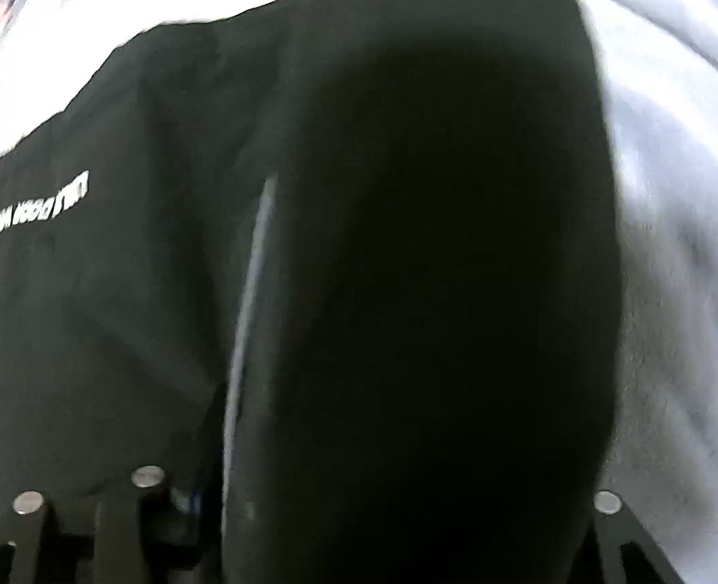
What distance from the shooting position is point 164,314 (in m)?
0.120

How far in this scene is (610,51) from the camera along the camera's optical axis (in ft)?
0.348

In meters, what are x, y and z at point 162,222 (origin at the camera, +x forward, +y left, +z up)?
(0.126, 0.065, 0.024)

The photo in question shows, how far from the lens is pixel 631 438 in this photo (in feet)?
0.294

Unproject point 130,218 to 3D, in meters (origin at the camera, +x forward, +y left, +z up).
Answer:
(0.126, 0.078, 0.026)

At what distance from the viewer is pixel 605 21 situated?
0.108 metres

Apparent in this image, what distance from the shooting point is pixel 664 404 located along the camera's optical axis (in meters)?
0.087

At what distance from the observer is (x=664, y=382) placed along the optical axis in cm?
8.9

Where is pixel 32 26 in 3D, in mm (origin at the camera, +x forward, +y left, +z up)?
(347, 439, 380)

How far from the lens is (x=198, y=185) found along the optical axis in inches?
5.19

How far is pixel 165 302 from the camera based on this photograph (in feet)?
0.395

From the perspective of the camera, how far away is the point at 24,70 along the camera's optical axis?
0.317 meters

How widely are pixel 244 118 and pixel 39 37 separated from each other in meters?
0.470

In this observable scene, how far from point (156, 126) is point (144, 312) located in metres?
0.072
